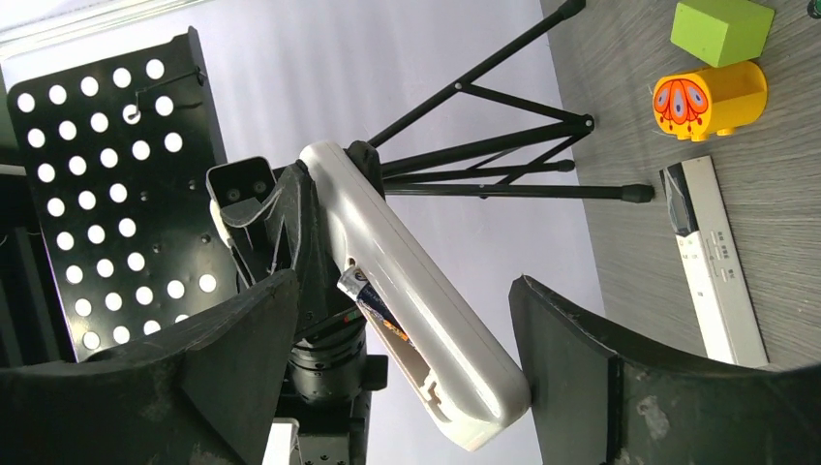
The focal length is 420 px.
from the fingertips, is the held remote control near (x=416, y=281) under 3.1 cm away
Yes.
